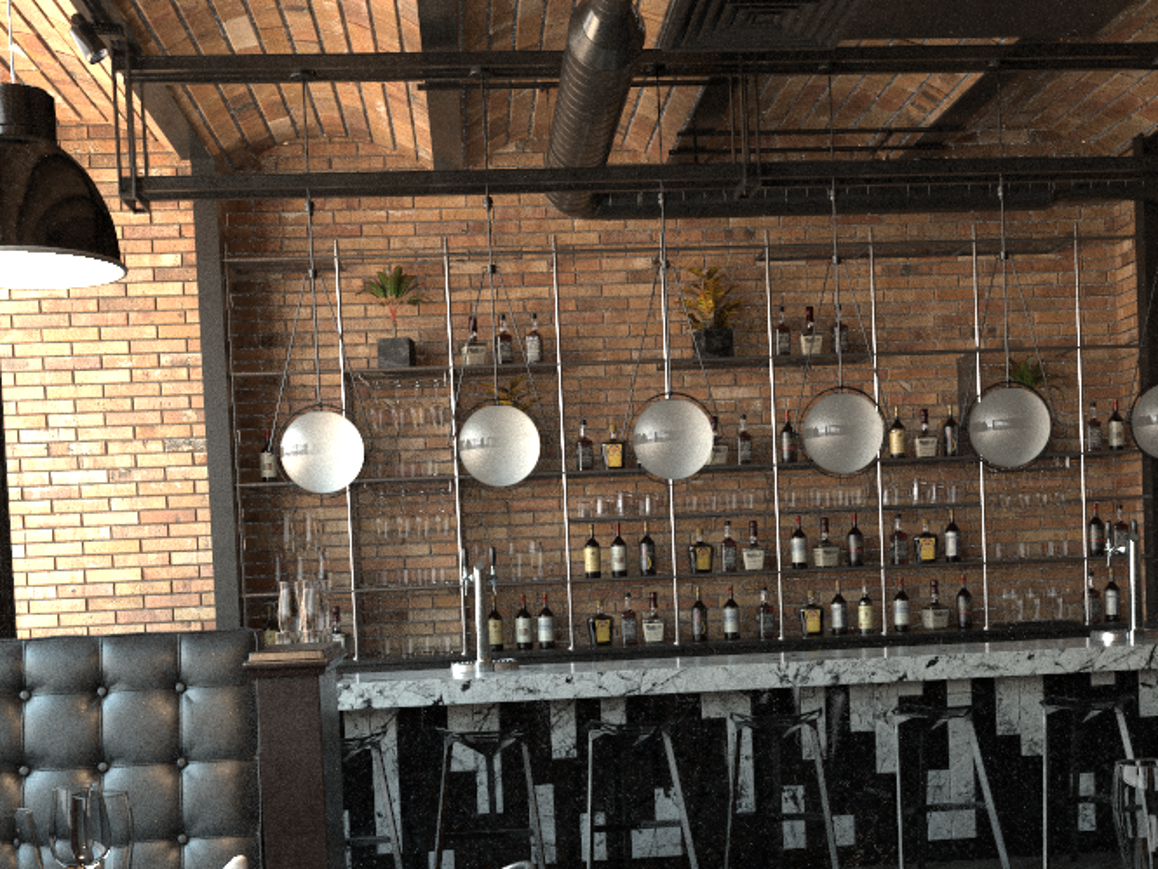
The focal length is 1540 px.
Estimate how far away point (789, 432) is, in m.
8.35
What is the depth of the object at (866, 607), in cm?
846.6
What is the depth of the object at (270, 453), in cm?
817.2
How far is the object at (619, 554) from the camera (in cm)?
836.1
